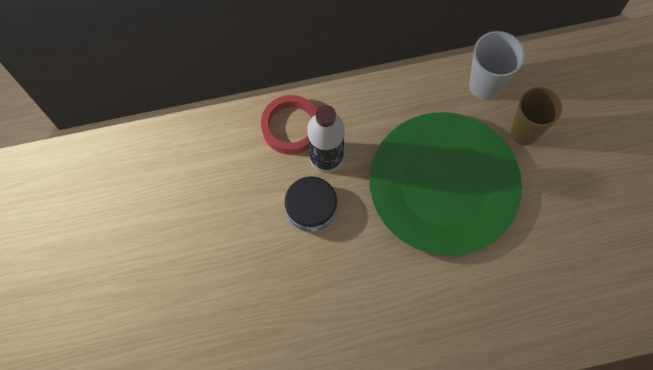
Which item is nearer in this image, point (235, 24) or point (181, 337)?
point (181, 337)

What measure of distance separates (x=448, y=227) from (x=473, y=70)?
10.26 inches

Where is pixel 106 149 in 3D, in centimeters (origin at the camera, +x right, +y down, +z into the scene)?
(-37.1, -6.1, 126.3)

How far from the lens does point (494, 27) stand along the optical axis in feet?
6.62

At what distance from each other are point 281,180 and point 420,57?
38.08 inches

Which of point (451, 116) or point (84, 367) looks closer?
point (84, 367)

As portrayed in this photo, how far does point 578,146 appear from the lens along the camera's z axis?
1.26m

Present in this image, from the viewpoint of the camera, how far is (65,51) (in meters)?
1.68

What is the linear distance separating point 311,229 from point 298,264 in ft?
0.19

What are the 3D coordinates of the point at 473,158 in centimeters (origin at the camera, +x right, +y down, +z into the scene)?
(24.6, -4.4, 124.7)

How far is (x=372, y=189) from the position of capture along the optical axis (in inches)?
47.99

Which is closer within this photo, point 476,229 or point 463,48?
point 476,229

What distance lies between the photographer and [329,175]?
1.24m

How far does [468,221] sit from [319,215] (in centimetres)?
24.3

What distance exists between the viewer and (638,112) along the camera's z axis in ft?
4.19

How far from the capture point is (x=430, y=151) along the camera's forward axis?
125.2cm

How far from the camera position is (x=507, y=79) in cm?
119.7
